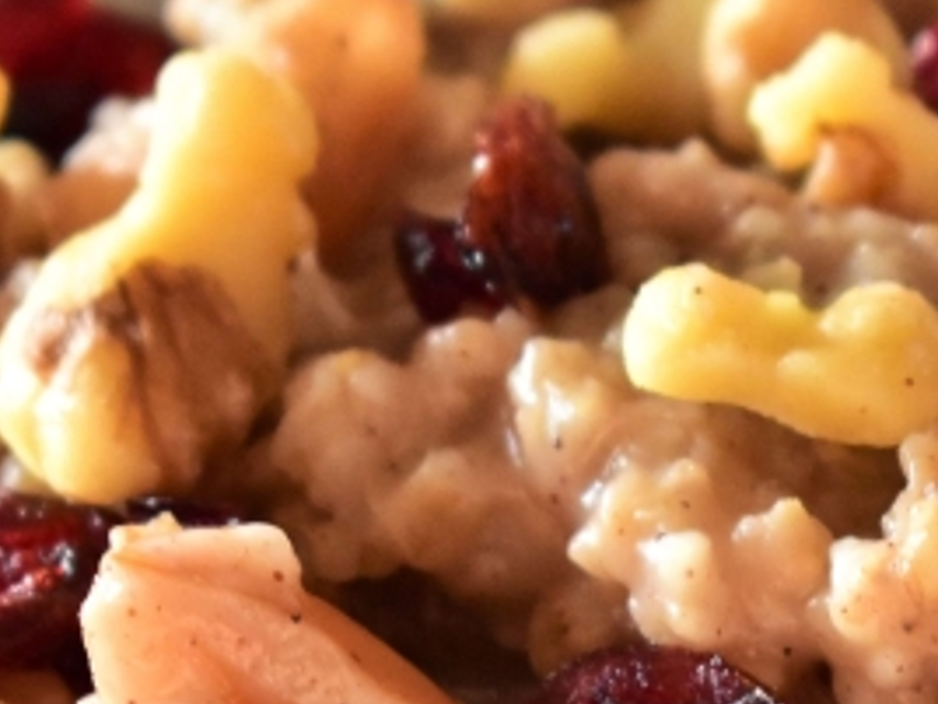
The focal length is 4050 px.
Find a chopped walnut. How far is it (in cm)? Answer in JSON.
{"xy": [166, 295], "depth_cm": 15.1}
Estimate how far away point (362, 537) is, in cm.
15.1
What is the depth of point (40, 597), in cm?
14.8
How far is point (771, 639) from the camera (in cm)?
14.4
